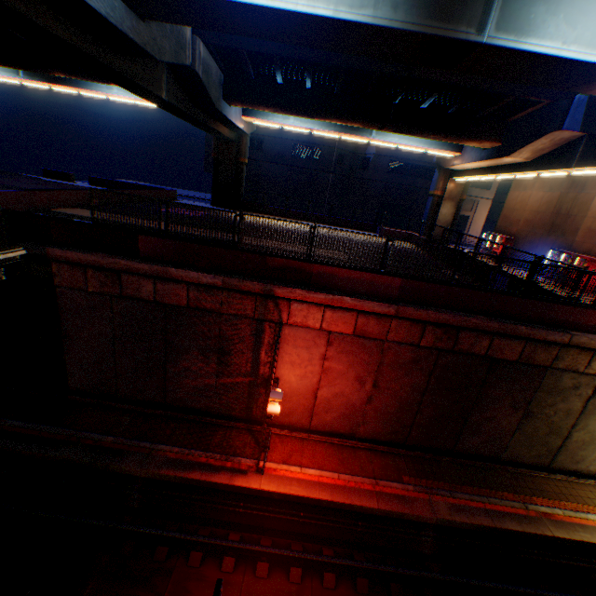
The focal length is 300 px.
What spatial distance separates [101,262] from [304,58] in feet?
44.6

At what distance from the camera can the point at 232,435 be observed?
11.8m

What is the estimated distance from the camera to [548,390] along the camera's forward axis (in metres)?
11.2

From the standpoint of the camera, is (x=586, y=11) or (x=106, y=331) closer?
(x=586, y=11)

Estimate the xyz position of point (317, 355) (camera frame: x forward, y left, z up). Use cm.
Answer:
(1118, -72, -215)

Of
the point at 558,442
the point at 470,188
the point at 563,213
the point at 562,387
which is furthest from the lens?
the point at 470,188

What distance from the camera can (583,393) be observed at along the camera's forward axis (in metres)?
11.2

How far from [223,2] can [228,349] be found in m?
10.6

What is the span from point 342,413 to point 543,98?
1821cm

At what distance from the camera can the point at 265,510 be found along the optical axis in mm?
10109

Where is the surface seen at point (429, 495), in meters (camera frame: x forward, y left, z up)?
(10.67, -4.72, -7.09)

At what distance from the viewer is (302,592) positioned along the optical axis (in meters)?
8.53

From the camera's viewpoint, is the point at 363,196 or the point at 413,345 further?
the point at 363,196

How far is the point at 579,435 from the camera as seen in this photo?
11805mm

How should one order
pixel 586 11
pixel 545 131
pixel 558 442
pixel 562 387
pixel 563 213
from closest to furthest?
pixel 586 11, pixel 562 387, pixel 558 442, pixel 545 131, pixel 563 213

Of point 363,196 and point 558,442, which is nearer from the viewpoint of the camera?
point 558,442

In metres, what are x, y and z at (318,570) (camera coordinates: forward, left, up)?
(9.09, -0.61, -8.31)

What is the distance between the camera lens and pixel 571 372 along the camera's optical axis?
35.7ft

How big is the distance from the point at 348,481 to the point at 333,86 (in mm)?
20761

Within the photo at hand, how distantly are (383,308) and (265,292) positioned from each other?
4.05 m

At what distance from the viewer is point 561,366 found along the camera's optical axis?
10781 millimetres

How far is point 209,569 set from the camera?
28.6 ft

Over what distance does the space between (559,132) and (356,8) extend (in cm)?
1307
